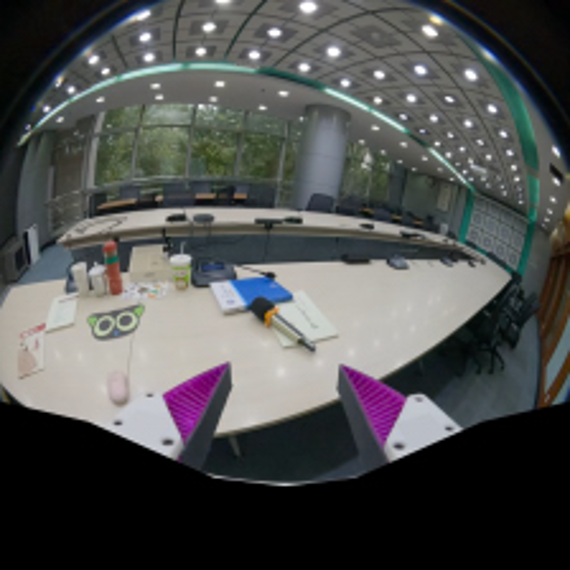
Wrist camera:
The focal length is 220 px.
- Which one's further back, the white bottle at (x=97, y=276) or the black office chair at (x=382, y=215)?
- the black office chair
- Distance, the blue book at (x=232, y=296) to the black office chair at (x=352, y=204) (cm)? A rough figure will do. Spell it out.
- four hundred thirty-two centimetres
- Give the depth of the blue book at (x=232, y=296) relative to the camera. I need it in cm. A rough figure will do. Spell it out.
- eighty-three centimetres
